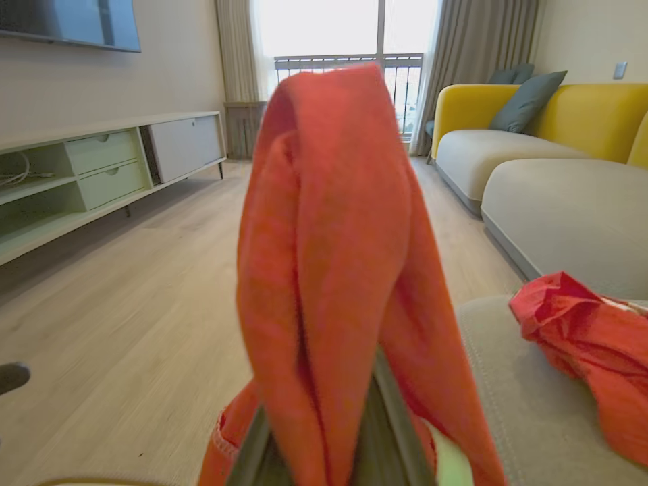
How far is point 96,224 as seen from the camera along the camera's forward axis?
6.304ft

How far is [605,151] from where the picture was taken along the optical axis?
60.72 inches

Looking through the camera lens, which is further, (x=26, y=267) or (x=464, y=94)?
(x=464, y=94)

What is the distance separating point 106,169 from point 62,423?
1.197 metres

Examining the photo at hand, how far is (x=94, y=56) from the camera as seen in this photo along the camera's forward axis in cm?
190.8

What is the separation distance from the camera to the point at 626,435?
0.825 ft

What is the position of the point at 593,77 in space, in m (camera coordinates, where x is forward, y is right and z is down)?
(2.218, 1.851, -1.139)

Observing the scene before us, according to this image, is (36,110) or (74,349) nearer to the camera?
(74,349)

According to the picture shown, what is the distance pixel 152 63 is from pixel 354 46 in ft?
7.728

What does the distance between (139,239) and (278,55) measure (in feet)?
10.300

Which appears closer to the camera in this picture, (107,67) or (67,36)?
(67,36)

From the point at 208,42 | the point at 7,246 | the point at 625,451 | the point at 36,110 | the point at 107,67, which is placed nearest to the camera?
the point at 625,451

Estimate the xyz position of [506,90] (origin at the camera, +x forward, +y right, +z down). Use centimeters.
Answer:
(253.9, 140.6, -117.5)

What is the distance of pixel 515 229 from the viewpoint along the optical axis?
1.224m

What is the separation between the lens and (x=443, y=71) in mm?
3449

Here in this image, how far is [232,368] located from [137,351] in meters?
0.296

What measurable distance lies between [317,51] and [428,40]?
4.131 ft

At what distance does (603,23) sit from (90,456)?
11.043 feet

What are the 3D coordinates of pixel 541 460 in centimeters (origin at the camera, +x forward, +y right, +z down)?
(27.1, 18.1, 18.1)

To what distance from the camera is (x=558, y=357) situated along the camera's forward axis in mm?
325

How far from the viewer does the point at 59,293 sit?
1.241m

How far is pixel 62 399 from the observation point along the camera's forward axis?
31.19 inches

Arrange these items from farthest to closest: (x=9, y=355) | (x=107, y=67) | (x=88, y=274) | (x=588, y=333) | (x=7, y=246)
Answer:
(x=107, y=67)
(x=88, y=274)
(x=7, y=246)
(x=9, y=355)
(x=588, y=333)
